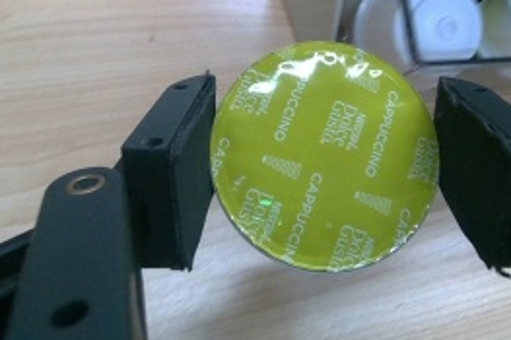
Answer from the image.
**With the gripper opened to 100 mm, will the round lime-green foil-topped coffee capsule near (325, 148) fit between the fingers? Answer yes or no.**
Yes

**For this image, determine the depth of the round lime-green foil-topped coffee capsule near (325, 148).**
Roughly 3.4 in

